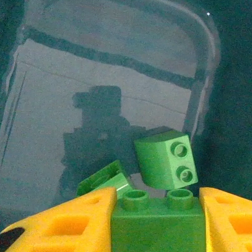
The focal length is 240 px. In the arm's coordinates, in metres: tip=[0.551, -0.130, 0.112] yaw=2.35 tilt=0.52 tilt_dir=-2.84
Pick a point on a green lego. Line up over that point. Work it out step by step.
Green lego: at (156, 227)
Spot straight below the gripper: (158, 201)
Error right in the image ≈ -0.005 m
Error up in the image ≈ -0.004 m
Image right, in the arm's axes = (cos(yaw), sin(yaw)) = (cos(2.35), sin(2.35)) = (-0.703, 0.711)
Image up, in the arm's axes = (-sin(yaw), cos(yaw)) = (-0.711, -0.703)
Move = error right × image right + error up × image up = -0.005 × (-0.703, 0.711) + (-0.004) × (-0.711, -0.703) = (0.006, -0.001) m
Goal = tip + move = (0.551, -0.130) + (0.006, -0.001) = (0.557, -0.131) m
Distance to move = √(0.006² + (-0.001)²) = 0.006 m
Lined up before moving (within 0.02 m)? 0.006 < 0.02, so yes
